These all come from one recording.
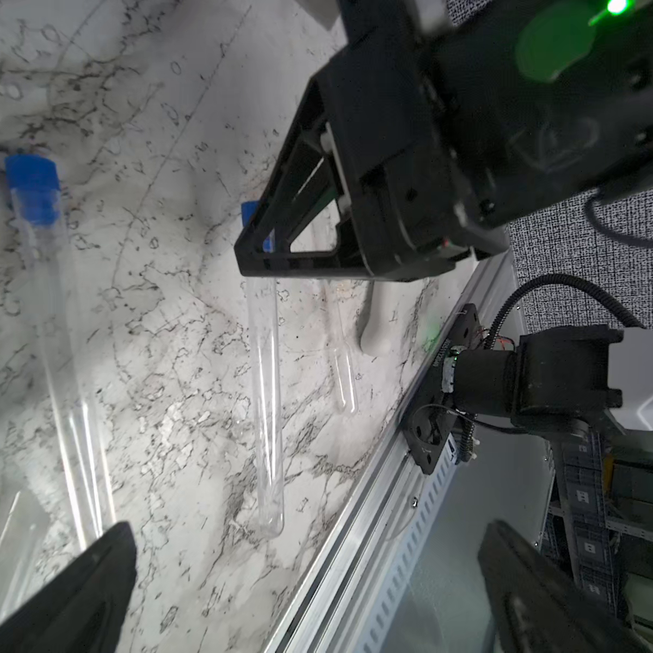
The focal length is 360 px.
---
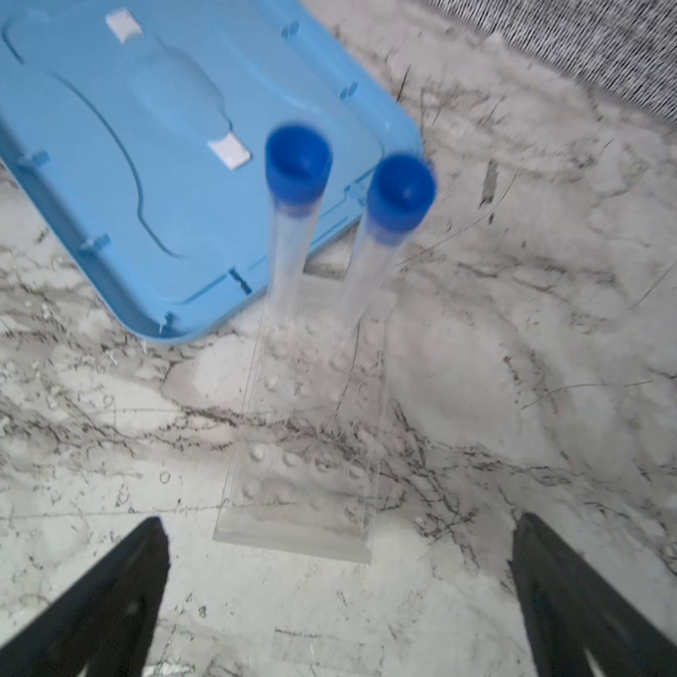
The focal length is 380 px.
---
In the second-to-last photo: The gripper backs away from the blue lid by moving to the right.
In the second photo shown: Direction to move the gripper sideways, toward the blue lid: left.
